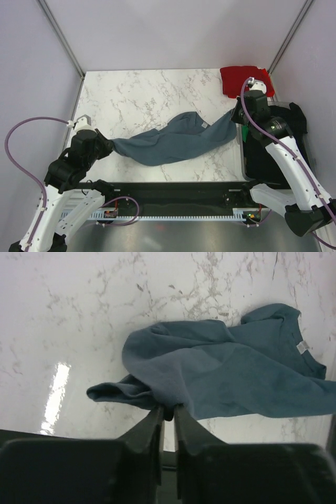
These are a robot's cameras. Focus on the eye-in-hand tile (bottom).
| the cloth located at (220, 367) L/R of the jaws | Right |
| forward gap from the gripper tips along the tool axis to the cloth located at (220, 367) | 19 cm |
